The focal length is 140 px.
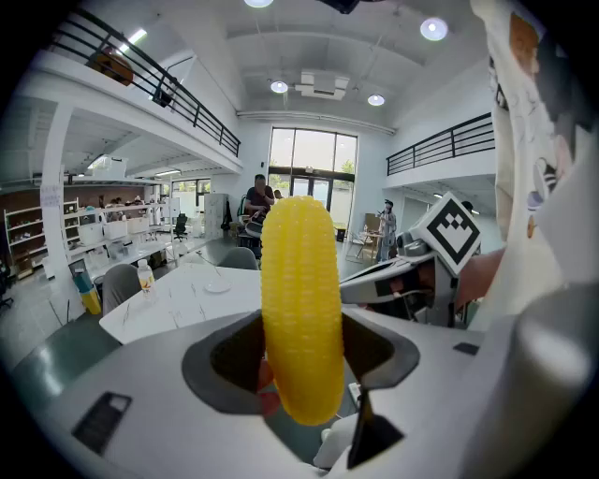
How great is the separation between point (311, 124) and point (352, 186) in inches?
115.52

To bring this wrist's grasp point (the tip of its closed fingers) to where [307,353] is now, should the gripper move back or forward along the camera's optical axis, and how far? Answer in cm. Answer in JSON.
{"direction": "back", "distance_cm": 2.6}

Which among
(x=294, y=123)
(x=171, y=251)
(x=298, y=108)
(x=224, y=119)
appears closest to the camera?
(x=171, y=251)

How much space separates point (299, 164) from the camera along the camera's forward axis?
5.090 meters

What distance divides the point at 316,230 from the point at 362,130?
6.760m

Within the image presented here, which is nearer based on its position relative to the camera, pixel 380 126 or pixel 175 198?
pixel 380 126

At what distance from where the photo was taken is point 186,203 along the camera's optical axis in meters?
5.072

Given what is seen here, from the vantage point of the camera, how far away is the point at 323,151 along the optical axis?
16.395ft

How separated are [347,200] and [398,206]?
2203mm

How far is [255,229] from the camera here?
5.795 feet

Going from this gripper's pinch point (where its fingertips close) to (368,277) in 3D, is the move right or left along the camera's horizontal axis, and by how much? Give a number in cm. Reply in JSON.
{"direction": "right", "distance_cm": 7.4}

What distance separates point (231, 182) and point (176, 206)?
265.0cm

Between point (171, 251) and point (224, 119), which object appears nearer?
point (171, 251)

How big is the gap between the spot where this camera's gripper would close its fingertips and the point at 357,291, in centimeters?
7.8

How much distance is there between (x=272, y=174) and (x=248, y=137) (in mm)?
1819

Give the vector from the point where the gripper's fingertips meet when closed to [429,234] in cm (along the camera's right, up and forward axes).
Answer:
(13.4, 6.0, 1.5)

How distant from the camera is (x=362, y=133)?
460.1cm

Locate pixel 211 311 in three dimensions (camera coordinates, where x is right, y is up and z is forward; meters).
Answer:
(-0.365, -0.291, 0.486)

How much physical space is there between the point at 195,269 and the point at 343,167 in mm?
5790

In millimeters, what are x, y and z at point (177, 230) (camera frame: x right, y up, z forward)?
(-4765, 364, 4463)

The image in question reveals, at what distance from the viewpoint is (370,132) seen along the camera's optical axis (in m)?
4.572

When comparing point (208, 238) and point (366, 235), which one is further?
point (208, 238)

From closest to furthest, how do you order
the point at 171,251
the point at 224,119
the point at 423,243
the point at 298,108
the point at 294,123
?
the point at 423,243 < the point at 171,251 < the point at 224,119 < the point at 298,108 < the point at 294,123

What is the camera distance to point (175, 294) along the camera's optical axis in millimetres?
523

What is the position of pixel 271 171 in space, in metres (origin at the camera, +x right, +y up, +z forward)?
(-1.100, 2.642, 5.089)

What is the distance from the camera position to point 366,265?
313.5 centimetres

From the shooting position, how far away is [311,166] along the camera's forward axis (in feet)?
16.787
